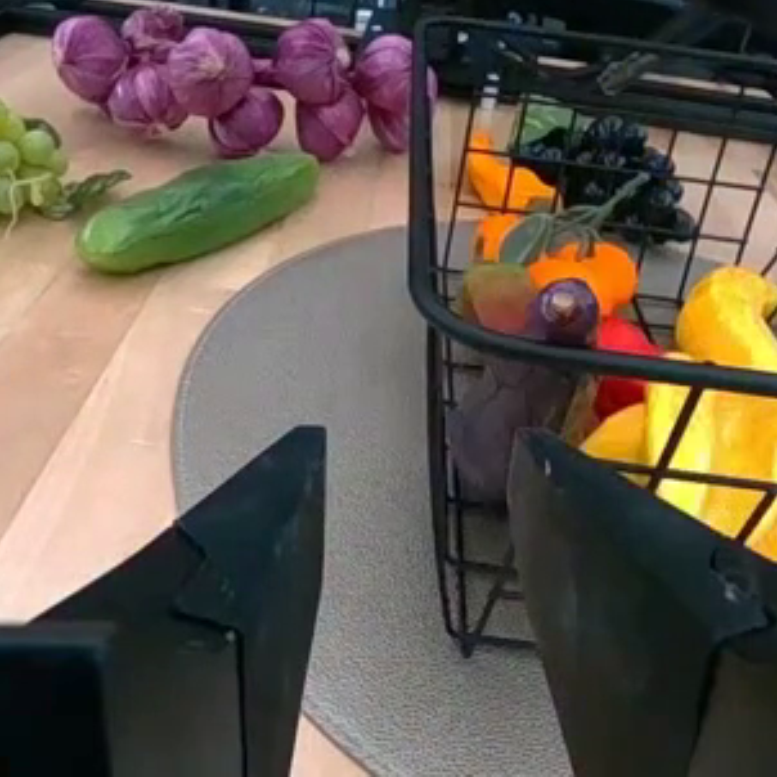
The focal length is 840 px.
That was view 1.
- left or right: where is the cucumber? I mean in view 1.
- left
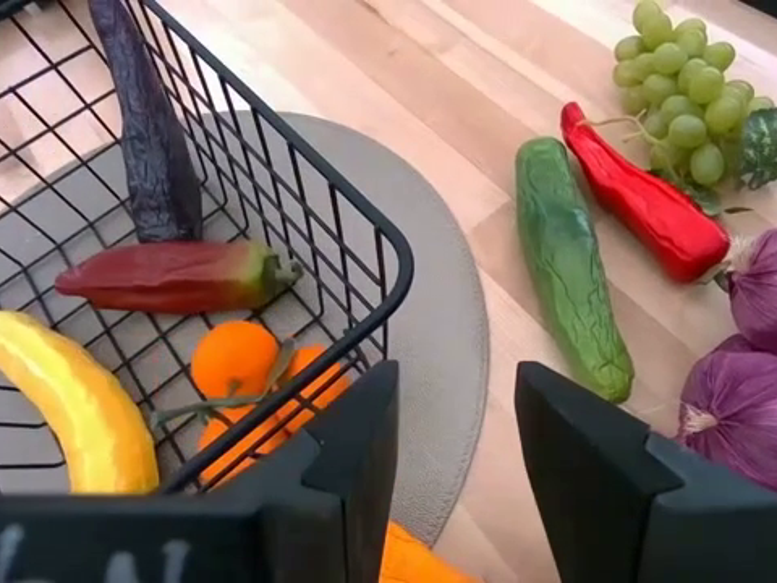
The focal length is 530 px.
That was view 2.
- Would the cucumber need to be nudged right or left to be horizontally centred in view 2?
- left
